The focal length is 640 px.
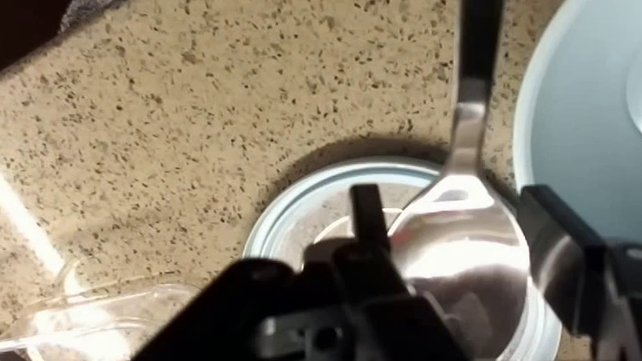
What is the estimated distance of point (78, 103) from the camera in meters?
0.382

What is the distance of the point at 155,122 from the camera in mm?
375

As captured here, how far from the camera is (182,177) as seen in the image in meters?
0.386

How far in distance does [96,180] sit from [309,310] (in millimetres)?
317

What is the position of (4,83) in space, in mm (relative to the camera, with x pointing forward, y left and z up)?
(390, 191, 59)

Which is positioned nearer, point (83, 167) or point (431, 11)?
point (431, 11)

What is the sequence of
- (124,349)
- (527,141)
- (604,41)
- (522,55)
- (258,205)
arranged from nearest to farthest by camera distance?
(527,141) < (604,41) < (522,55) < (258,205) < (124,349)

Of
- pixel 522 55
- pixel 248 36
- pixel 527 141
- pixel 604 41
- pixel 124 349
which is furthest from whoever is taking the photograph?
pixel 124 349

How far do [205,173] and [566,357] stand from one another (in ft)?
0.787

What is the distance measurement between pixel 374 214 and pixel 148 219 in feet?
0.930

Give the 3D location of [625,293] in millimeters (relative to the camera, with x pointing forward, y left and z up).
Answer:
(107, -52, -19)

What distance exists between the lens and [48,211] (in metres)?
0.421

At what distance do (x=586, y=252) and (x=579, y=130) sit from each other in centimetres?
17.2

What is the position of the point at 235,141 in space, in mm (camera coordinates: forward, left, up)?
(367, 49, 22)

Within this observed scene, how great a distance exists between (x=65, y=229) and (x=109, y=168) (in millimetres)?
61

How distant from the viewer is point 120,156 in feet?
1.282

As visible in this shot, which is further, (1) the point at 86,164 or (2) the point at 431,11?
(1) the point at 86,164

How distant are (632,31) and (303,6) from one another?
0.158 m

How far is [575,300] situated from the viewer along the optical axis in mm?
134

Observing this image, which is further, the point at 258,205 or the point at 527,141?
the point at 258,205

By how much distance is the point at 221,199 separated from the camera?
386 mm

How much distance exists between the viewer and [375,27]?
322 mm

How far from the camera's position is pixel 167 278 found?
0.420m
